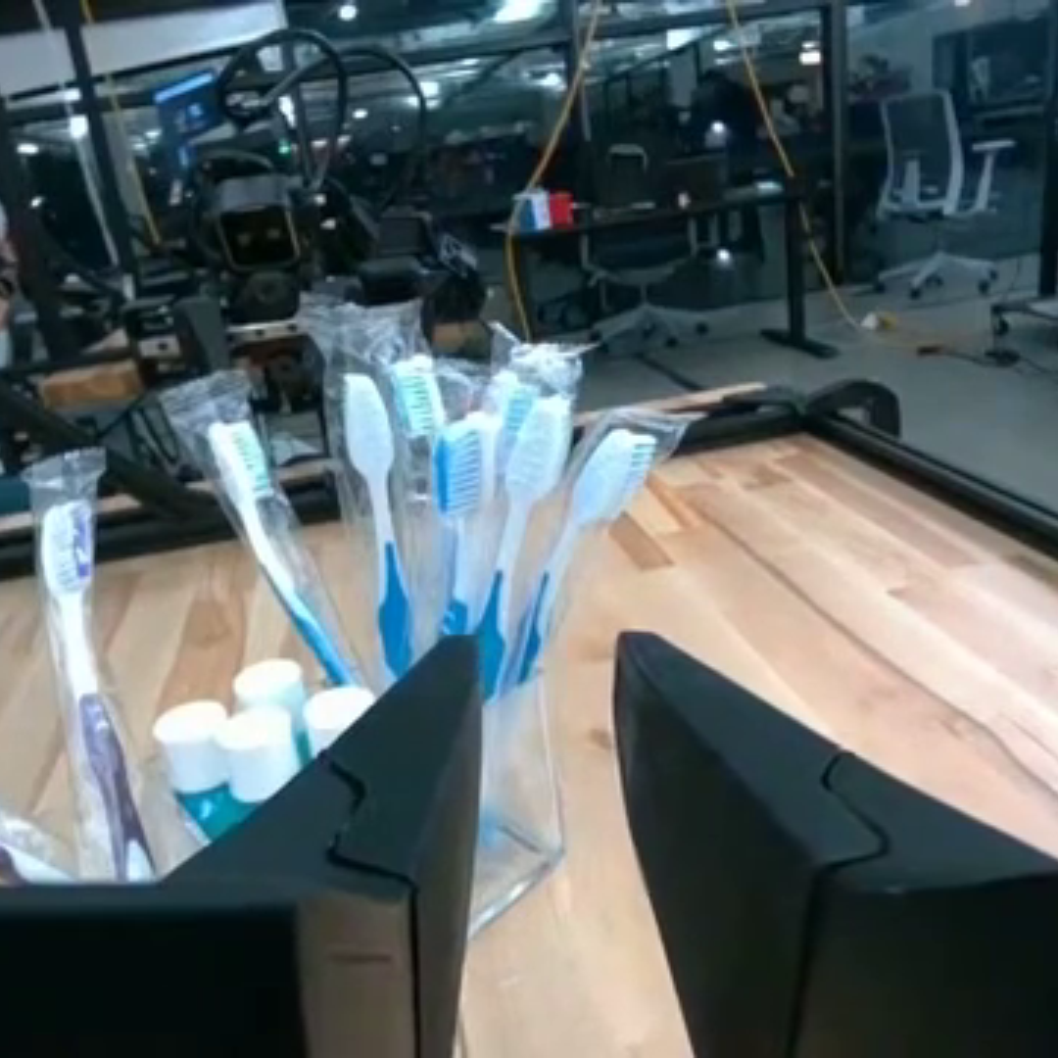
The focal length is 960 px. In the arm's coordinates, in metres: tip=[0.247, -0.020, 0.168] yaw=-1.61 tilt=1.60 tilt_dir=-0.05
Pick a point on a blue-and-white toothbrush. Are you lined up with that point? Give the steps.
Blue-and-white toothbrush: pixel (612, 474)
Where the gripper would land if lowered straight down: below the picture
Offset right in the picture ~ 0.024 m
Offset up in the picture ~ 0.164 m
Picture right, in the arm's axes = (cos(yaw), sin(yaw)) = (cos(-1.61), sin(-1.61)) = (-0.039, -0.999)
Picture up, in the arm's axes = (-sin(yaw), cos(yaw)) = (0.999, -0.039)
Move = offset right * picture right + offset up * picture up = 0.024 * (-0.039, -0.999) + 0.164 * (0.999, -0.039) = (0.163, -0.030) m
Goal = tip + move = (0.247, -0.020) + (0.163, -0.030) = (0.410, -0.050) m
Length of the move = sqrt(0.163**2 + (-0.030)**2) = 0.166 m
Lined up (within 0.02 m)? 0.166 >= 0.02, so no
